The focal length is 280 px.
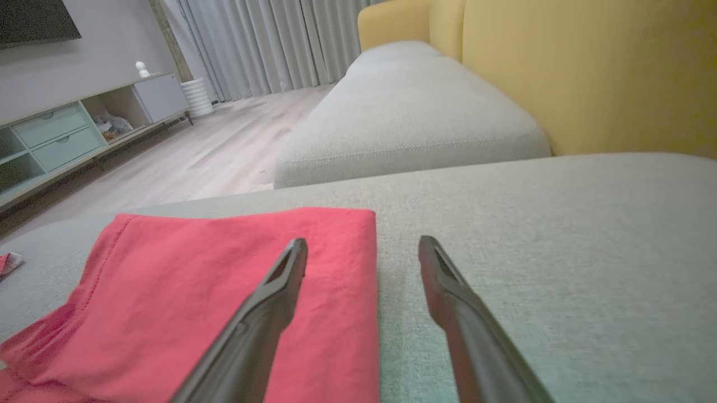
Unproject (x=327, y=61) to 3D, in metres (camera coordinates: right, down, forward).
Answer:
(-0.361, -1.865, 3.142)

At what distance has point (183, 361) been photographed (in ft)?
0.434

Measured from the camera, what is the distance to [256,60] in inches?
125.66

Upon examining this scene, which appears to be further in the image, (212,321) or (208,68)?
(208,68)

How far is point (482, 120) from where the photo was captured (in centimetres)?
52.3

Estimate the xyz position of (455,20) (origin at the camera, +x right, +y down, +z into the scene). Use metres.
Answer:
(0.447, -0.951, 1.262)

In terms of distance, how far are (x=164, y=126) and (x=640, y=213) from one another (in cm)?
345.4

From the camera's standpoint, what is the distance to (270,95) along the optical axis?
10.733ft

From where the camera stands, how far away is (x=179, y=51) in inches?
104.30

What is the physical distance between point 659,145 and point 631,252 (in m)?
0.360

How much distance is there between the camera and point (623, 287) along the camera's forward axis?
0.541 feet

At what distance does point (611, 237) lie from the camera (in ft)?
0.656

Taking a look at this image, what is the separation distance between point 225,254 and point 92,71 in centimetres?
301.8

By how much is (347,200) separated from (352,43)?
3.351 metres

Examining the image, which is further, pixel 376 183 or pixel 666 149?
pixel 666 149

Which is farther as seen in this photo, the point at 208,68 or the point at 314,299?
the point at 208,68

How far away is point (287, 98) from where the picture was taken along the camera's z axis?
2.913m

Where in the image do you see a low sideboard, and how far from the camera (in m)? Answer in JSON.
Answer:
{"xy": [55, 135], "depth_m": 1.562}
